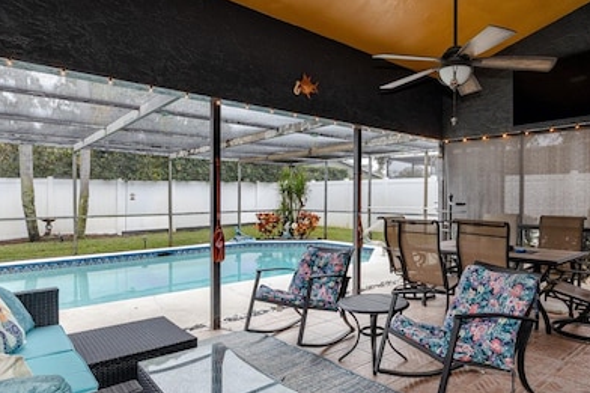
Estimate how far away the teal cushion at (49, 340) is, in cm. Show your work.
Opposite edges: (17, 354), (72, 343)
True size ~ 34.7 cm
Size in pixels = sqrt((72 - 17)**2 + (354 - 343)**2) = 56 px
Focal length ~ 450 px
Distance = focal length * true size / size in pixels = 450 * 34.7 / 56 = 278.8 cm
